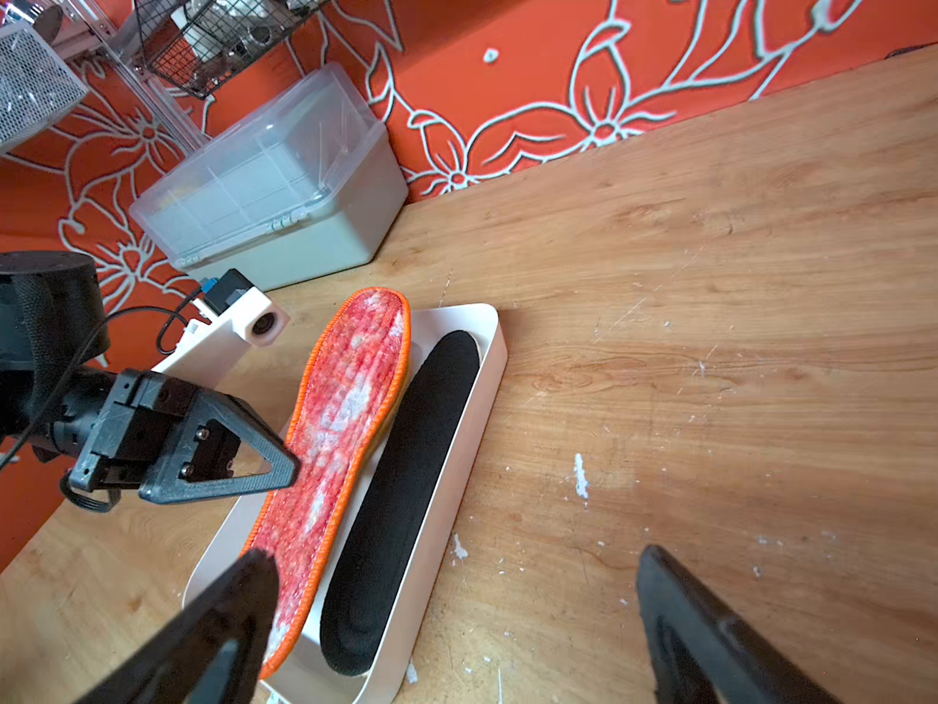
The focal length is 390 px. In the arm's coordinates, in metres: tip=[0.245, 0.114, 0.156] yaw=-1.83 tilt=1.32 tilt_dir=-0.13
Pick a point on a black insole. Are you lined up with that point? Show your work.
Black insole: pixel (407, 482)
Going straight down, the gripper lands at: (593, 683)
Offset right in the image ≈ -0.099 m
Offset up in the image ≈ 0.106 m
Image right, in the arm's axes = (cos(yaw), sin(yaw)) = (cos(-1.83), sin(-1.83)) = (-0.256, -0.967)
Image up, in the arm's axes = (-sin(yaw), cos(yaw)) = (0.967, -0.256)
Move = offset right × image right + offset up × image up = -0.099 × (-0.256, -0.967) + 0.106 × (0.967, -0.256) = (0.128, 0.069) m
Target = tip + move = (0.245, 0.114) + (0.128, 0.069) = (0.373, 0.183) m
Length of the move = √(0.128² + 0.069²) = 0.145 m
Lined up (within 0.02 m)? 0.145 ≥ 0.02, so no
